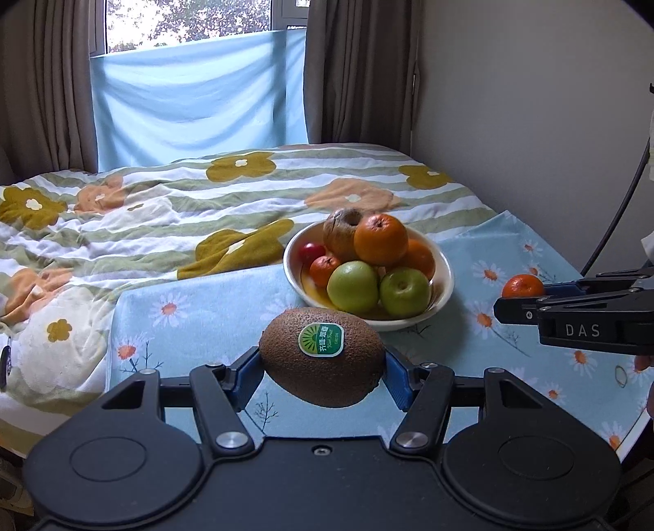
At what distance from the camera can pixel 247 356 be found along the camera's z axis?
12.8 cm

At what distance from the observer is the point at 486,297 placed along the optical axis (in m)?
0.355

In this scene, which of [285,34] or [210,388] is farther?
[285,34]

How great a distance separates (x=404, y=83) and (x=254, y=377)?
159.9 cm

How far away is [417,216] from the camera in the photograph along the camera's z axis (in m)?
0.837

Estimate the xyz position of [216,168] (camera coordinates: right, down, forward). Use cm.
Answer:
(-39.5, -42.7, 103.1)

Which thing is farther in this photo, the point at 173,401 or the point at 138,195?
the point at 138,195

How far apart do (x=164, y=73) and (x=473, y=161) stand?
57.95 inches

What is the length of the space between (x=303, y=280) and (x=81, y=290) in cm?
60.7

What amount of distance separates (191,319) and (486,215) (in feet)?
2.805

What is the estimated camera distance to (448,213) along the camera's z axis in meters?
0.835

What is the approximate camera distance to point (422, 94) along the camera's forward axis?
48.78 inches

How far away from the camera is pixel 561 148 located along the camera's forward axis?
0.672 meters

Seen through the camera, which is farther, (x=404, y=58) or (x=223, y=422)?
(x=404, y=58)

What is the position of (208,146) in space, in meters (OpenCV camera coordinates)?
(-0.578, -0.697, 1.362)

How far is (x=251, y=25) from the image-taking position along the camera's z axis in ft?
3.467

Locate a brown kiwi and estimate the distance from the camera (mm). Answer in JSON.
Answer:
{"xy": [322, 356], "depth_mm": 124}

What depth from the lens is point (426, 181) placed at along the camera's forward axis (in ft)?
3.366
